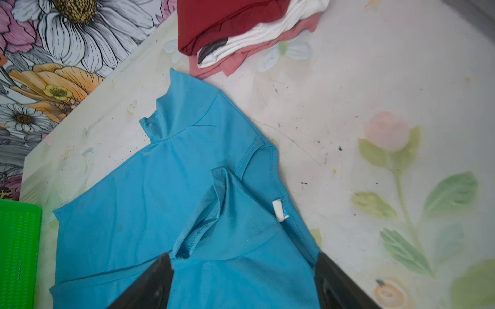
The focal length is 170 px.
Left/right offset of the cloth at (x=184, y=200) with respect to the end effector? In centimeters, please. 9.7 centimeters left.
How far must I push the gripper forward so the fingertips line up with the cloth at (x=184, y=200)? In centimeters, please. Approximately 17.9 centimeters.
